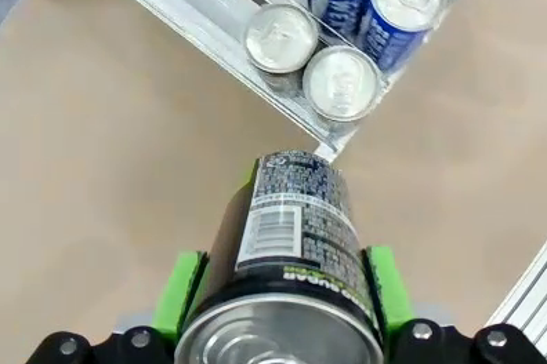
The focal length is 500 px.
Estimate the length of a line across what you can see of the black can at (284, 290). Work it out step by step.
True size: about 4.1 cm
Endpoints: (199, 290), (369, 290)
Apparent size = 369 - 199 = 170 px
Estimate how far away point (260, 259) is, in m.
0.113
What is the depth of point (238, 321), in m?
0.101
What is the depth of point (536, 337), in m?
0.546
